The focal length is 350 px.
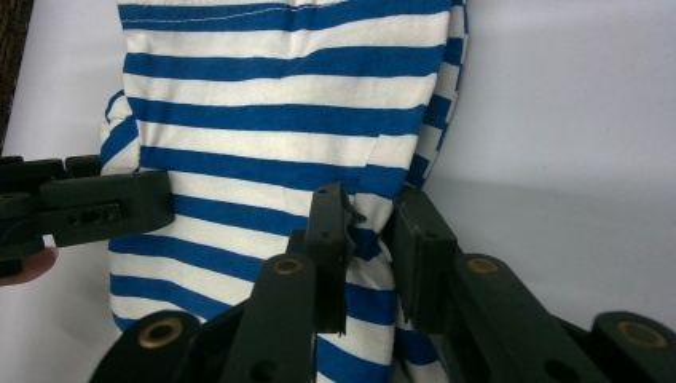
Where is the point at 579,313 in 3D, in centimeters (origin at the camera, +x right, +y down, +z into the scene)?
(6.2, 3.1, 8.8)

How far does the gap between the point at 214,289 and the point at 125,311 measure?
0.171 ft

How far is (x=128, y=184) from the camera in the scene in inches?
4.38

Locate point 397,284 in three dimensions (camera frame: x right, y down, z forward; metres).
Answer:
(0.014, 0.021, 0.079)

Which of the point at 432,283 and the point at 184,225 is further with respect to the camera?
the point at 184,225

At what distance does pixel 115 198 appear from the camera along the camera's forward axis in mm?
111

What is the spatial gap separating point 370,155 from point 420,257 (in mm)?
30

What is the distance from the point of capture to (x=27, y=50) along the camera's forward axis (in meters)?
0.287

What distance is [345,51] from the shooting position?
107mm

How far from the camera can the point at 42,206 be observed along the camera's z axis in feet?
0.338

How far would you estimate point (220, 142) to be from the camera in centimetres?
11.8

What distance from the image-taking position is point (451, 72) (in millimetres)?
104

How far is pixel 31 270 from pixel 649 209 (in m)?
0.208

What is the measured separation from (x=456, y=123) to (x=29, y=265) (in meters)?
0.170

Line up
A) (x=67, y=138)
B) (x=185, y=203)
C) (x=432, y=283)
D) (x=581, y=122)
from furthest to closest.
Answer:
(x=67, y=138) → (x=185, y=203) → (x=581, y=122) → (x=432, y=283)

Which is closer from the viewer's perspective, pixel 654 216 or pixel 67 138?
pixel 654 216

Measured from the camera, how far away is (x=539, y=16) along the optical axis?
0.100 metres

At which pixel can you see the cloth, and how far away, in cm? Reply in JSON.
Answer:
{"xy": [279, 102], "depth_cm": 10.1}
